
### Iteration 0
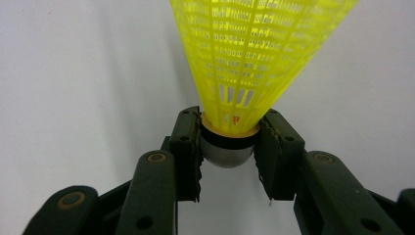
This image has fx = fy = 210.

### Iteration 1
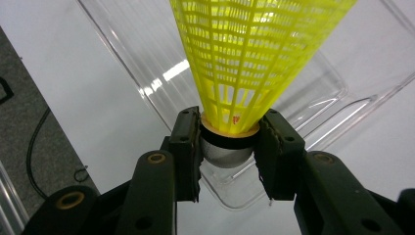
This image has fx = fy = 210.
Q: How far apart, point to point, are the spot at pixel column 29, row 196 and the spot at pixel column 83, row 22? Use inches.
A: I get 36.2 inches.
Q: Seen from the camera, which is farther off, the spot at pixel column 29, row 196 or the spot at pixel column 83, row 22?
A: The spot at pixel column 29, row 196 is further away.
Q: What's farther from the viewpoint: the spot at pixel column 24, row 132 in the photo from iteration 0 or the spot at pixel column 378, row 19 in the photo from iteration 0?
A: Farther: the spot at pixel column 24, row 132 in the photo from iteration 0
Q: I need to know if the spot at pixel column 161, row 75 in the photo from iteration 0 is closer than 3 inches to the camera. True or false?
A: False.
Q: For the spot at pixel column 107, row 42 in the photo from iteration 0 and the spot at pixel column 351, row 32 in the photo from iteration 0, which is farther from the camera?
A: Probably the spot at pixel column 107, row 42 in the photo from iteration 0.
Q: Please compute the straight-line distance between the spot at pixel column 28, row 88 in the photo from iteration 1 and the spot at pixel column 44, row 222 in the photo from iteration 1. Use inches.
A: About 41.6 inches.
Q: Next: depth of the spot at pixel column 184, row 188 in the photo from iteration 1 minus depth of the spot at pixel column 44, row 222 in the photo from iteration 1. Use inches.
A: The spot at pixel column 184, row 188 in the photo from iteration 1 sits 1.2 inches further back.
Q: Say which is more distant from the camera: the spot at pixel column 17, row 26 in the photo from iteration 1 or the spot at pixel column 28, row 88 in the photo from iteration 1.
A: The spot at pixel column 28, row 88 in the photo from iteration 1, I'd say.
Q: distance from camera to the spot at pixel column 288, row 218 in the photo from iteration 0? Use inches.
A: About 5.3 inches from the camera.
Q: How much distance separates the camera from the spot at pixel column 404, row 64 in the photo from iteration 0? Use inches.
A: I'd say 4.3 inches.
